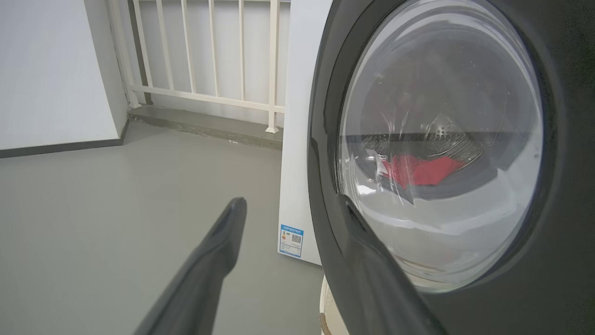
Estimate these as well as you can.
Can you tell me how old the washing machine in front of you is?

I can't tell its age from this picture.

Distance of the small blue label @ <290, 239> from the lens?

606mm.

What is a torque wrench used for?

It is used to tighten bolts or nuts to a specific torque.

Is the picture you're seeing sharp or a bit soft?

A bit soft and hazy

Estimate, in the real 3D scene, the distance from the small blue label @ <290, 239> to the white railing @ <214, 61>.

965mm.

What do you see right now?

I see the round, clear door of a front-loading machine with something red inside, next to a grey floor and a white railing, with my two dark gripper fingers in front.

